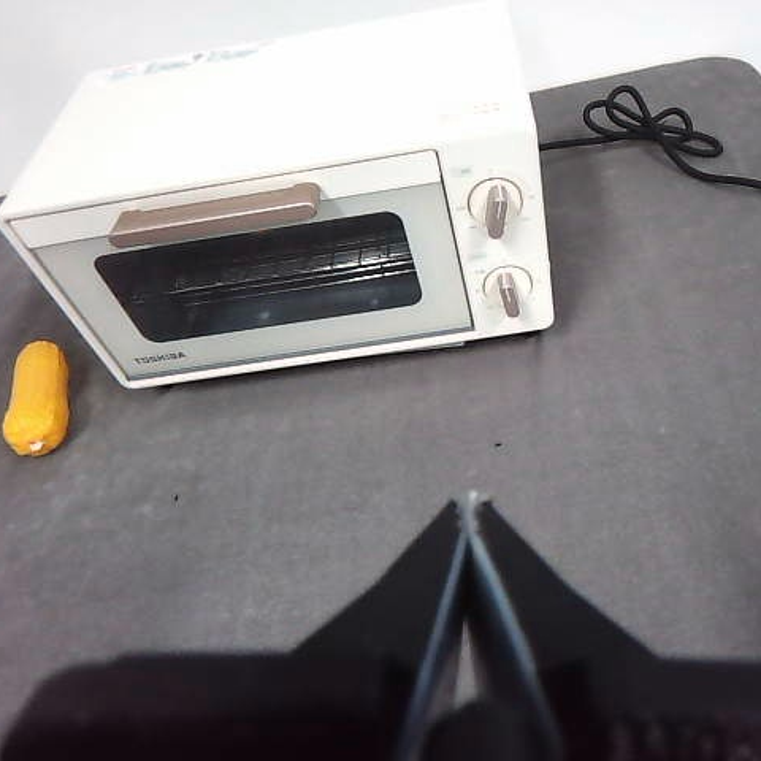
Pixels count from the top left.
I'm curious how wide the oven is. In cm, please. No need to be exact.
Something like 36cm.
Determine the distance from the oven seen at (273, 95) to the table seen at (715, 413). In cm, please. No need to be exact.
The distance is about 40cm.
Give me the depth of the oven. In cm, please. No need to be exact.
Somewhere near 52cm.
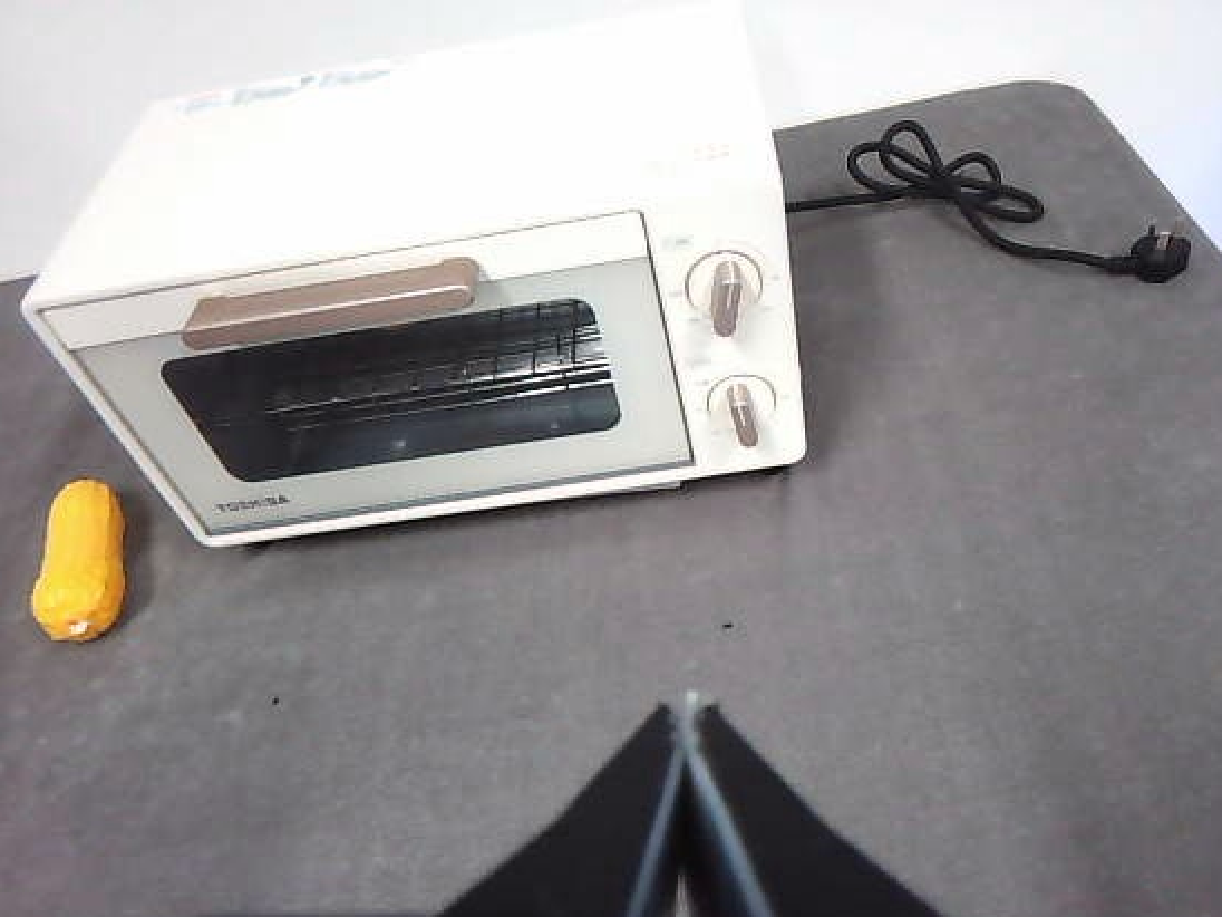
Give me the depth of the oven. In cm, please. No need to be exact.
Somewhere near 54cm.
